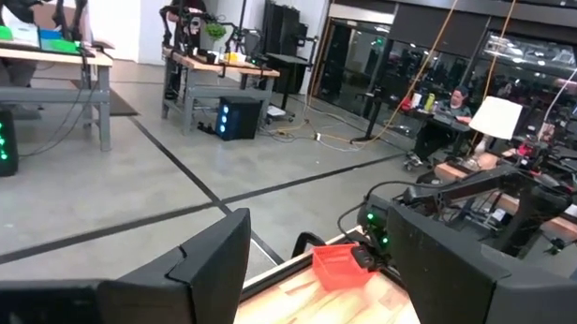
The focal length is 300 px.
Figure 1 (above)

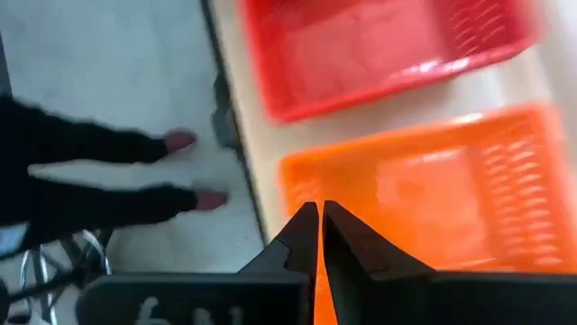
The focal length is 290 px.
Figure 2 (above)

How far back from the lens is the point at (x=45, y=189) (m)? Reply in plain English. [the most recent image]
The point at (x=45, y=189) lies at roughly 0.66 m from the camera.
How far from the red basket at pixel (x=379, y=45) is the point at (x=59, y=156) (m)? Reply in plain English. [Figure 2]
The actual distance between the point at (x=59, y=156) and the red basket at pixel (x=379, y=45) is close to 0.86 m.
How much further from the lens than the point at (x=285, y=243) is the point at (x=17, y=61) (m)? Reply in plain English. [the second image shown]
The point at (x=17, y=61) sits deeper in the scene than the point at (x=285, y=243), by 1.42 m.
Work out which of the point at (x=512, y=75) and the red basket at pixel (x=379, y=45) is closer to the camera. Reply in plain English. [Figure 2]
Of the point at (x=512, y=75) and the red basket at pixel (x=379, y=45), nearest the camera position is the red basket at pixel (x=379, y=45).
